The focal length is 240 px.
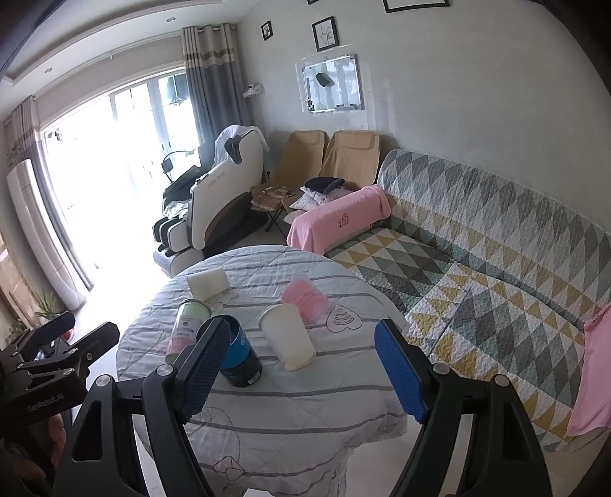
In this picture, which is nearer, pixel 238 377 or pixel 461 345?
pixel 238 377

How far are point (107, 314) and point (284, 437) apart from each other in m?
2.190

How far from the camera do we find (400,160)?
120.4 cm

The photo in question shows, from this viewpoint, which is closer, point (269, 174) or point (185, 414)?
point (185, 414)

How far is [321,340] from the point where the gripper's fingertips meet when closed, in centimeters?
27.3

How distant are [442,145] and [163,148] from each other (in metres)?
2.813

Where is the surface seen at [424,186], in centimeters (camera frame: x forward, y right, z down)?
(108.6, 65.3, -40.0)

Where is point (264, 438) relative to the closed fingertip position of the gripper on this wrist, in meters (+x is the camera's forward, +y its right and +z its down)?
(0.124, -0.052, 0.204)

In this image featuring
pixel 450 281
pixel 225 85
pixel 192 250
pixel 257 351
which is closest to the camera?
pixel 257 351

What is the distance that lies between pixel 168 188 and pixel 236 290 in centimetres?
200.6

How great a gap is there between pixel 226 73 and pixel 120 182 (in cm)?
181.3

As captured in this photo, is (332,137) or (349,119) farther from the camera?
(332,137)

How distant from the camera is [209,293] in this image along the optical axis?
0.486 metres

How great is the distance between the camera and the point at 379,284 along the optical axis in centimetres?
95.9

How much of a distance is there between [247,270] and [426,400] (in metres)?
0.544

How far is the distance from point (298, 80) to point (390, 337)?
2241 mm

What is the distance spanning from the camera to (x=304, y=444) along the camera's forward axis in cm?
24.4

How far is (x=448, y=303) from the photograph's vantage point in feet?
2.611

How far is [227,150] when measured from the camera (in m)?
1.826

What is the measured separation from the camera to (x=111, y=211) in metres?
2.155

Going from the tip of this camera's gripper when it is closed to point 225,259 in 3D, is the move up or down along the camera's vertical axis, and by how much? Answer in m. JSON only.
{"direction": "up", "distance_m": 0.045}

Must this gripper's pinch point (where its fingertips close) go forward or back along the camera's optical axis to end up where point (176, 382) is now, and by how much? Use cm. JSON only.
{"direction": "back", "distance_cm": 6.0}

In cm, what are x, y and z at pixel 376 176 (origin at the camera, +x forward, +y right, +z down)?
(138.8, 48.2, -54.8)

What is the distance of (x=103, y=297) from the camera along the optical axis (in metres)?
1.765

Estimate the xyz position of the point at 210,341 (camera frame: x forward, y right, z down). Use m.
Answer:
(0.096, -0.041, 0.036)

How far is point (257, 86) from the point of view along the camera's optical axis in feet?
6.757

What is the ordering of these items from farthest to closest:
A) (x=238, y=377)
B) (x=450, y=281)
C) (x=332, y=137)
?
(x=332, y=137) → (x=450, y=281) → (x=238, y=377)
